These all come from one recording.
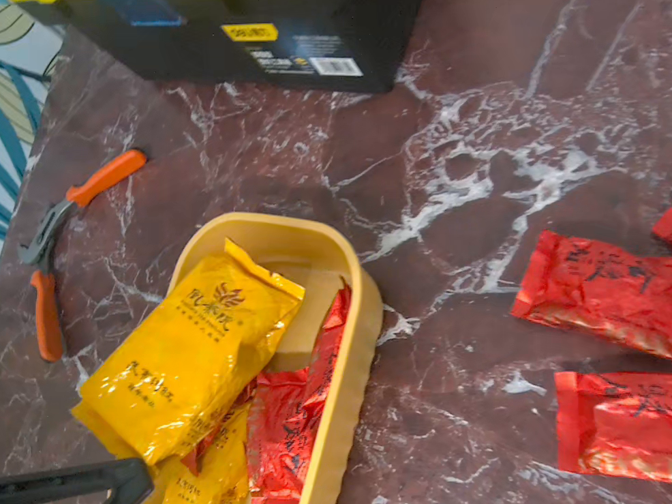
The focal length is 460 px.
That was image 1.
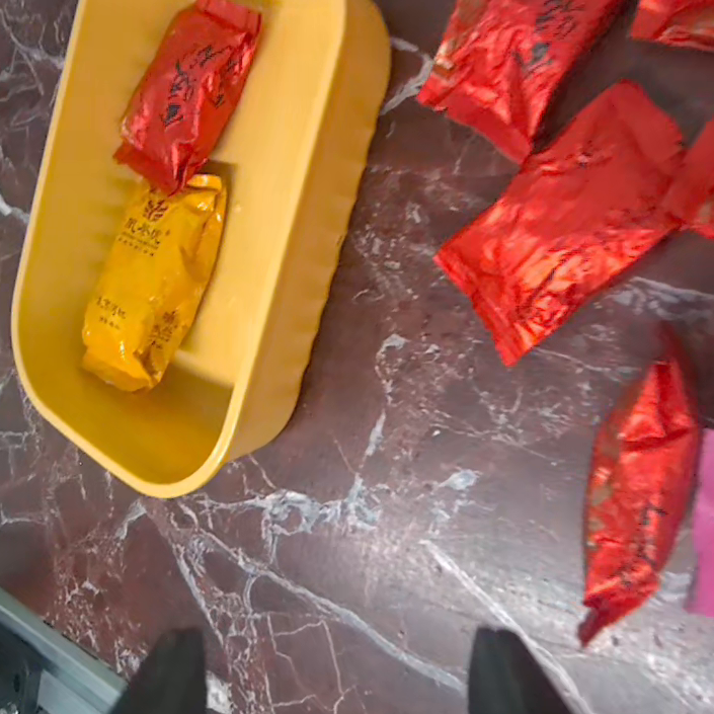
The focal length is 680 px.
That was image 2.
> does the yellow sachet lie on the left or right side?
Left
